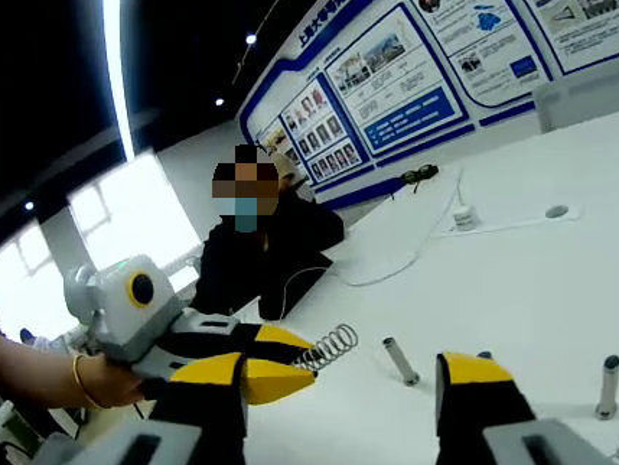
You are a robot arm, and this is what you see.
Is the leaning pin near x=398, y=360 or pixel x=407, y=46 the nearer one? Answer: The leaning pin near x=398, y=360.
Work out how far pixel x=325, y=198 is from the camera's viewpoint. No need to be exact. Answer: 407 cm.
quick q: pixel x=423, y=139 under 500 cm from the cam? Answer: Yes.
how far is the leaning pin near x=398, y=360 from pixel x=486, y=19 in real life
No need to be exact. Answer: 218 cm.
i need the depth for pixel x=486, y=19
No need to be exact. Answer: 139 cm.
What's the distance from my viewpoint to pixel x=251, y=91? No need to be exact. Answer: 404 cm.
